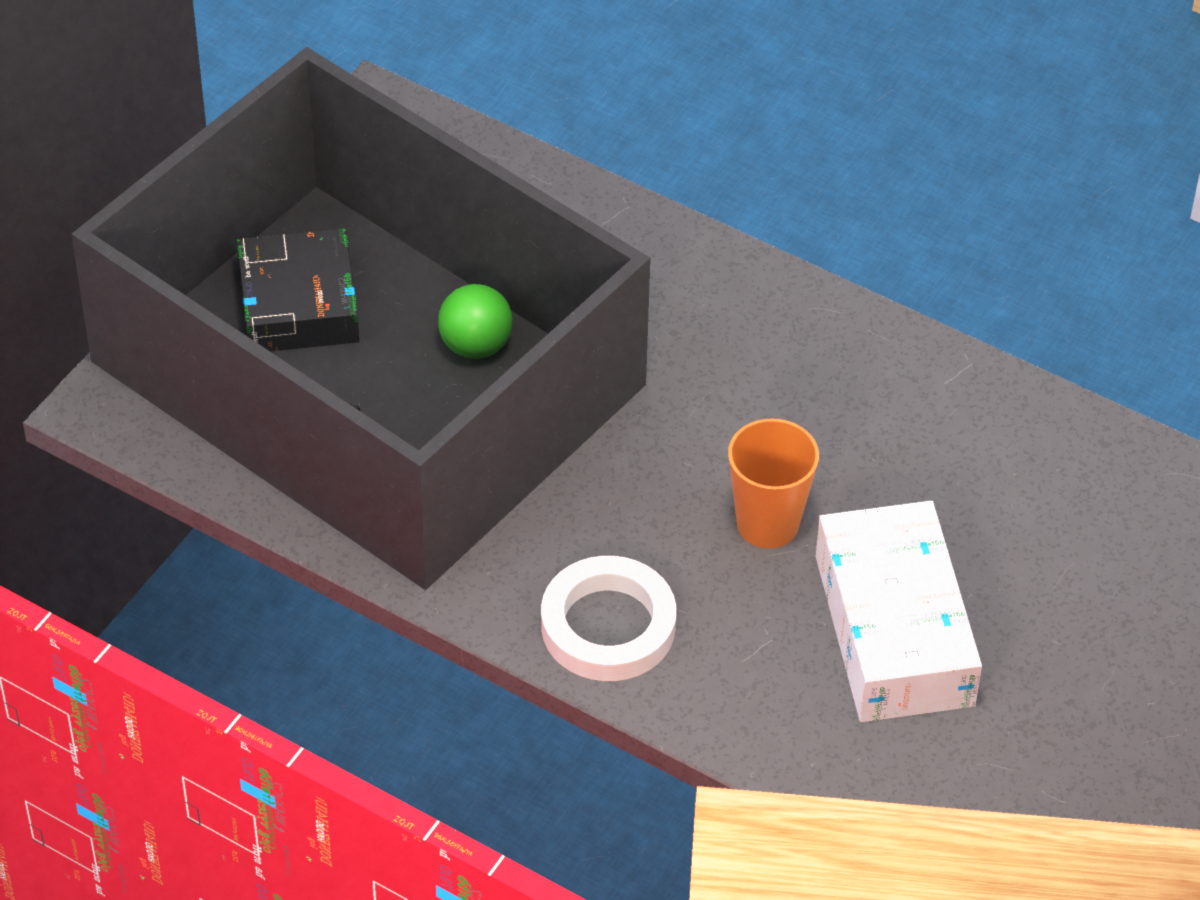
- Where along the depth axis is the cup near (771,479), counting from the camera? (in centimetres) Round it. Don't use digits.
- three hundred four centimetres
- Where along the depth axis is the ball near (475,321), counting from the camera? (in centimetres) Round it. Don't use digits.
- three hundred eleven centimetres
- Where along the depth axis is the point at (484,294), counting from the camera? (in centimetres) Round it. Don't use digits.
- three hundred twelve centimetres
- Where along the depth axis is the box near (298,290), counting from the camera? (in centimetres) Round it. Don't use digits.
- three hundred fifteen centimetres
- Where along the depth axis is the point at (225,427), counting from the camera? (in centimetres) Round it. Don't use digits.
- three hundred five centimetres
